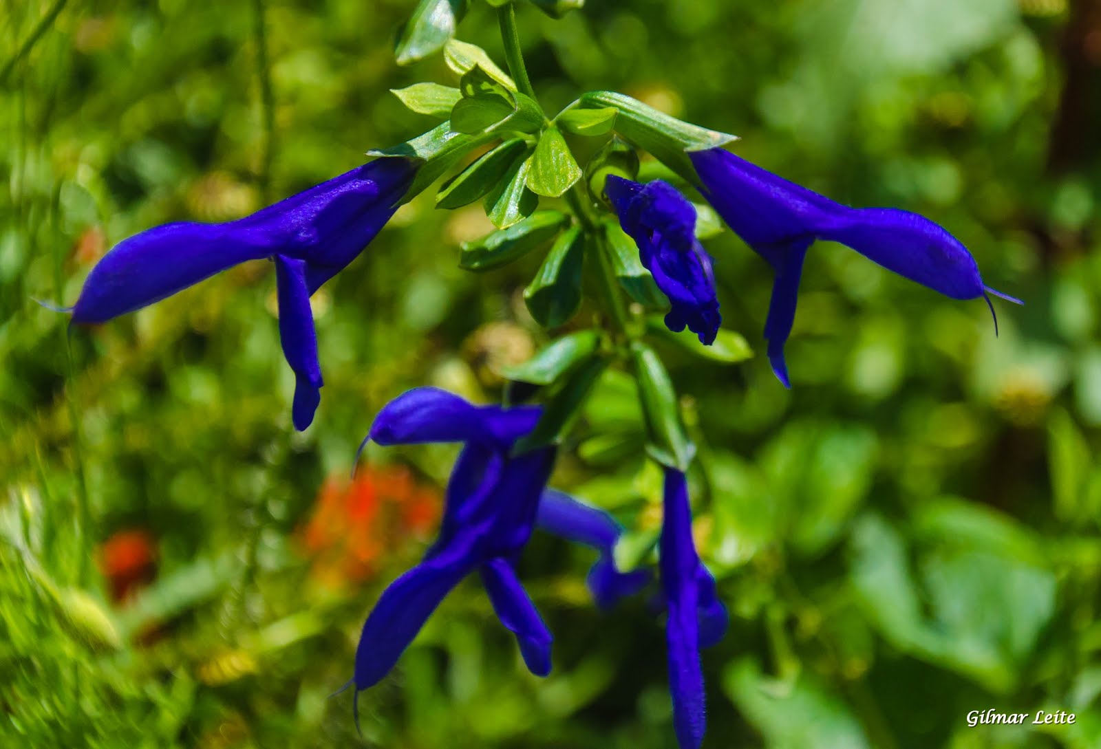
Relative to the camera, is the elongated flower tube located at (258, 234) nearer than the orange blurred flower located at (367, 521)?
yes
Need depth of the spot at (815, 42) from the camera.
28.8 centimetres
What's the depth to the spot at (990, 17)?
28.1 centimetres
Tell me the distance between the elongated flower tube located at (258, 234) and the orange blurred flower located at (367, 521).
11.0 centimetres
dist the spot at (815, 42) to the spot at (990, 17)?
3.2 centimetres
